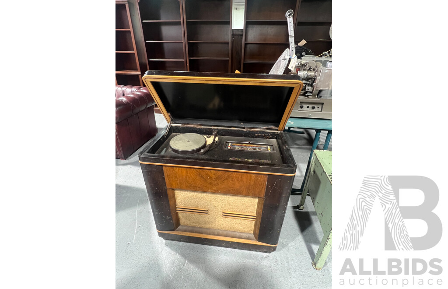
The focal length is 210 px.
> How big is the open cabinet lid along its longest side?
0.85 meters
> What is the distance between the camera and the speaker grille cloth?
1.25 meters
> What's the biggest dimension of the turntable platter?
0.21 meters
